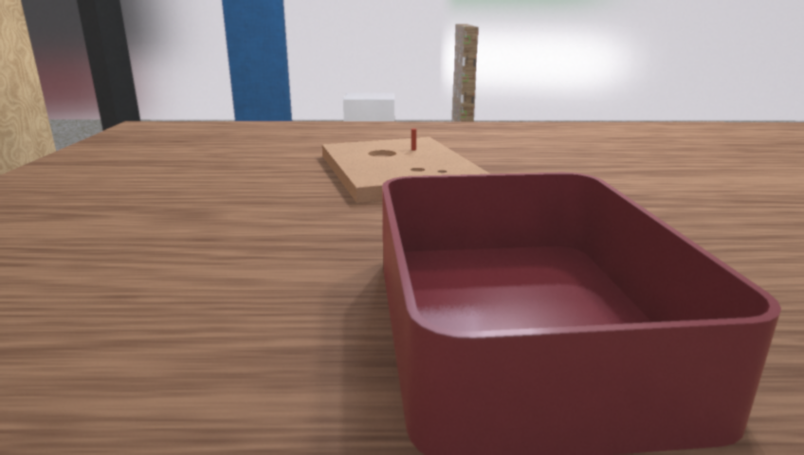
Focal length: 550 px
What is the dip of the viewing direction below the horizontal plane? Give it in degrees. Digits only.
22
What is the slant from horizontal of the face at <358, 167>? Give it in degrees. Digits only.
0
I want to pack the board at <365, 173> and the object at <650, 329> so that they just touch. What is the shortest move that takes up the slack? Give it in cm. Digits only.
11.2
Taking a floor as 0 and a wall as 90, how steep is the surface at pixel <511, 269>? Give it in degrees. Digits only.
0
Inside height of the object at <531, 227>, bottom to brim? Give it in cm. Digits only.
5.2
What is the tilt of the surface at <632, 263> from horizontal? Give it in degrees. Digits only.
90
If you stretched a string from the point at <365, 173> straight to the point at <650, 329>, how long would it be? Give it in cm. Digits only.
34.7
